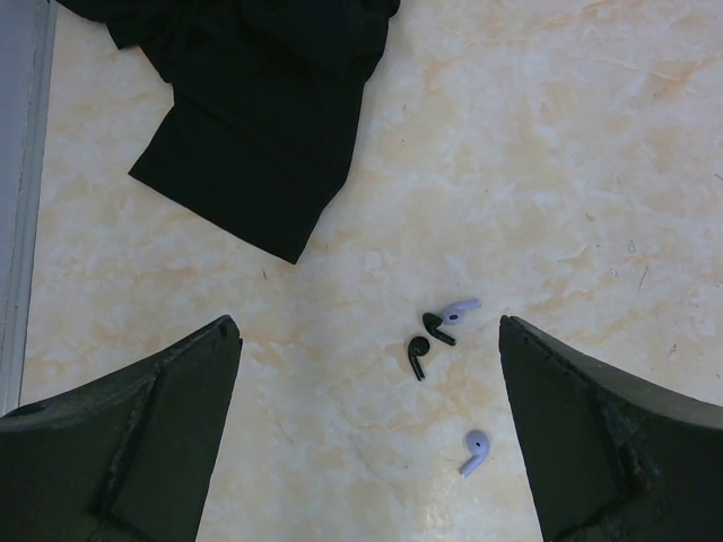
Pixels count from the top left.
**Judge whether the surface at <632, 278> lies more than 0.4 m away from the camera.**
no

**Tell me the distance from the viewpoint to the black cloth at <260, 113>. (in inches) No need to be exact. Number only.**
15

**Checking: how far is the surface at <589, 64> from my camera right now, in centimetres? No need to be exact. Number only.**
37

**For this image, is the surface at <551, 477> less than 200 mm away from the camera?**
yes

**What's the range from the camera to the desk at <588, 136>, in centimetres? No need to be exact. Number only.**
36

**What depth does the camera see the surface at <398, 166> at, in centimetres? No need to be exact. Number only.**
37

